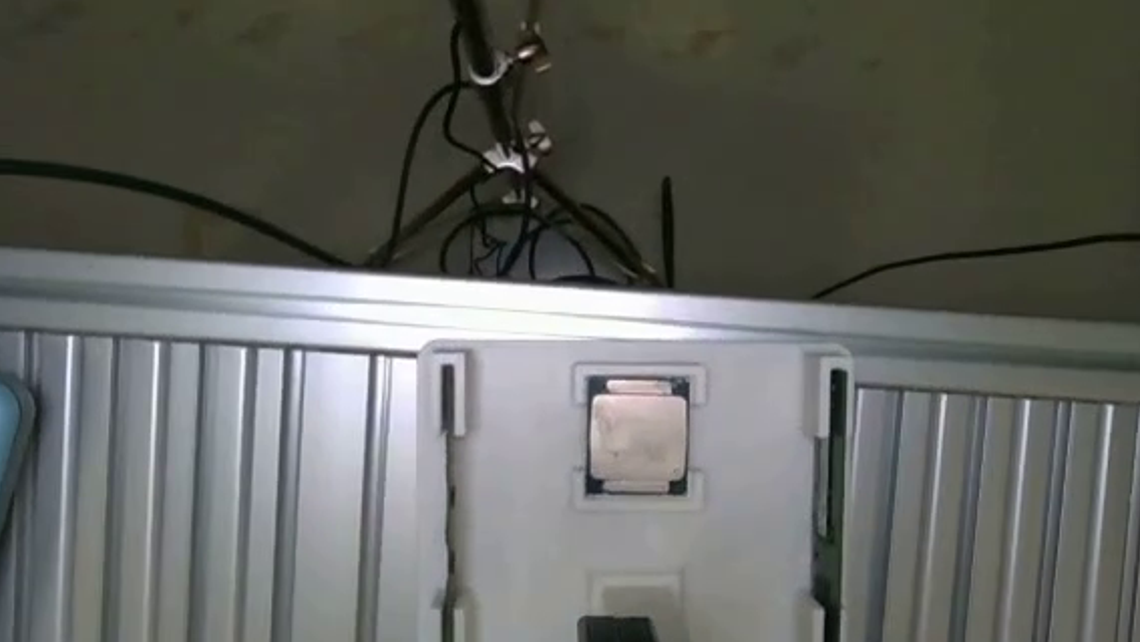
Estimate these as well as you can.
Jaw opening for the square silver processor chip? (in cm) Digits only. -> 4.4
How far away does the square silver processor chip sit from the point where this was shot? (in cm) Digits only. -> 34.6
